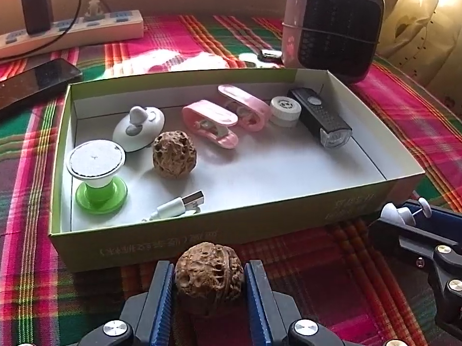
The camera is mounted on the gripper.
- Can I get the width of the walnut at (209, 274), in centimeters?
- 2.6cm
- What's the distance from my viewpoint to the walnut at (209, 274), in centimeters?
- 10.7cm
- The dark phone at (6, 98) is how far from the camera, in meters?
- 0.246m
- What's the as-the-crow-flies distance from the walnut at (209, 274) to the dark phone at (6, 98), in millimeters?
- 275mm
